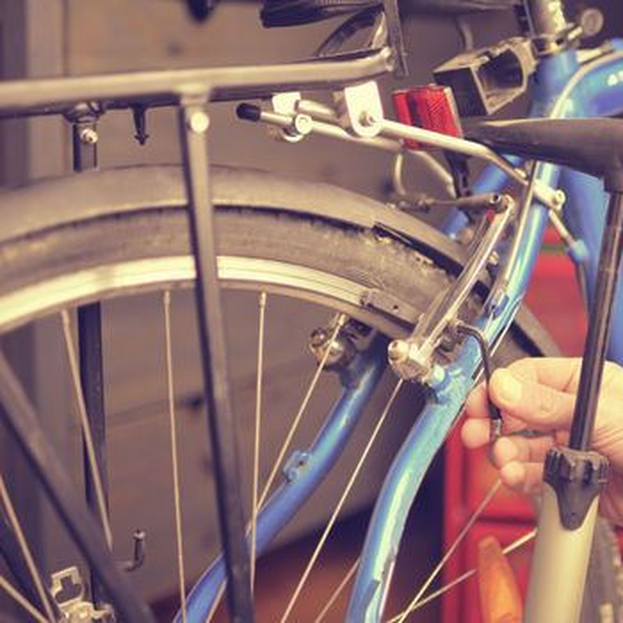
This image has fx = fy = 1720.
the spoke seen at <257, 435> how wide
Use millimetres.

roughly 2 mm

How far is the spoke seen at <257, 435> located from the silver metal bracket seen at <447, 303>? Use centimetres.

Roughly 13.3 cm.

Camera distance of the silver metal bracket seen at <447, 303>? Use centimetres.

I'd say 91.9 cm.

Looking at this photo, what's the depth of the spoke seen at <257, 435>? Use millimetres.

That's 952 mm.

